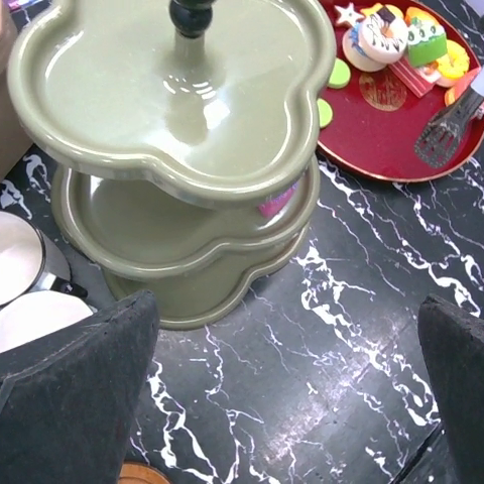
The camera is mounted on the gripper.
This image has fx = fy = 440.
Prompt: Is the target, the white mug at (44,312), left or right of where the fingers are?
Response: left

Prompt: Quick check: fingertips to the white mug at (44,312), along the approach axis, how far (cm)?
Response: about 10 cm

